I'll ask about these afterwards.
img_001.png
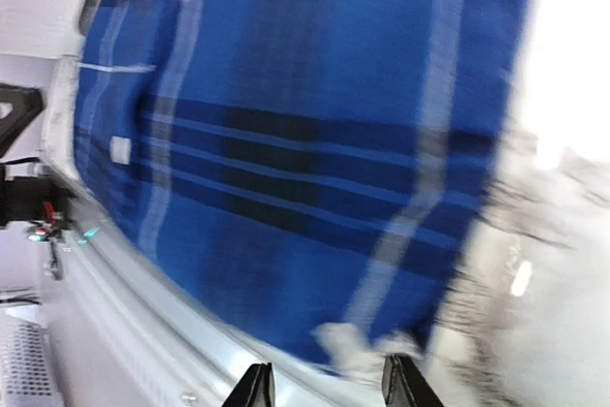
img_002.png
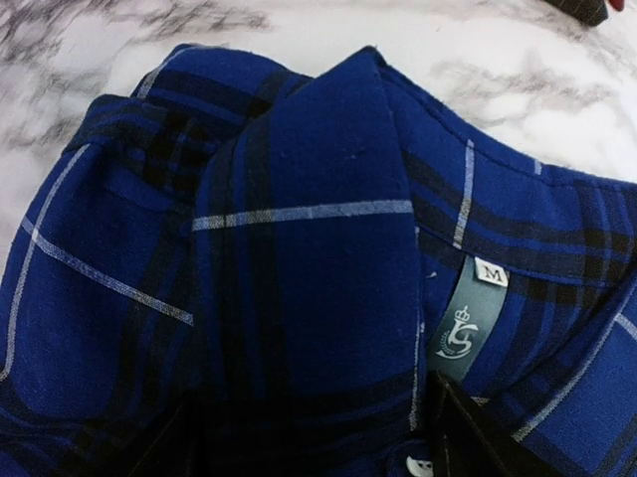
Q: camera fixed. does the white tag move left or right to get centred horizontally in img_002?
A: Left.
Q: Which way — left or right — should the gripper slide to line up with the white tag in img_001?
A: Left.
